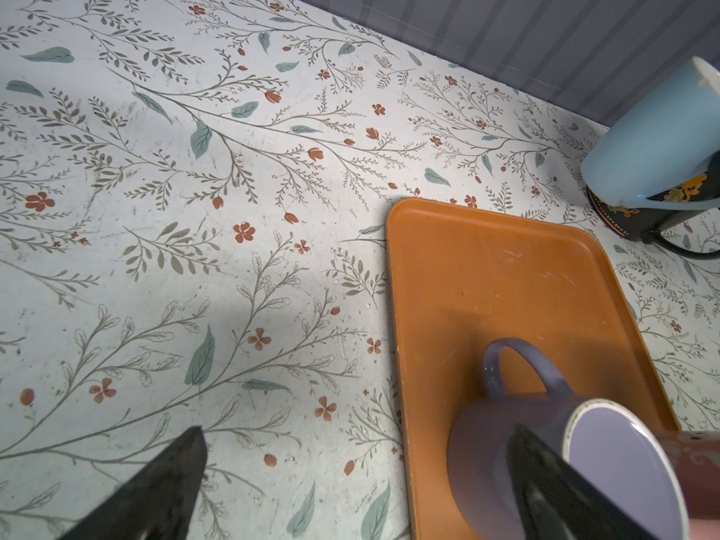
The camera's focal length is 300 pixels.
camera-to-black mug at pixel (644, 222) minus camera-to-blue mug at pixel (666, 140)?
10.2 cm
Straight-line distance, pixel (20, 265) to pixel (598, 502)?
28.4 cm
Need to know the nearer one: pixel (386, 104) or pixel (174, 277).
Pixel (174, 277)
How far is the black mug at pixel (644, 222) away from the blue mug at pixel (666, 140)?
13.7 cm
Work out how far pixel (350, 38) is from the camera's viewpoint.
38.3 cm
How far is pixel (231, 428) from pixel (174, 277)?
10.0 cm
If you stretched a string from pixel (386, 104) straight to pixel (257, 297), how long would it be?
26.3 cm
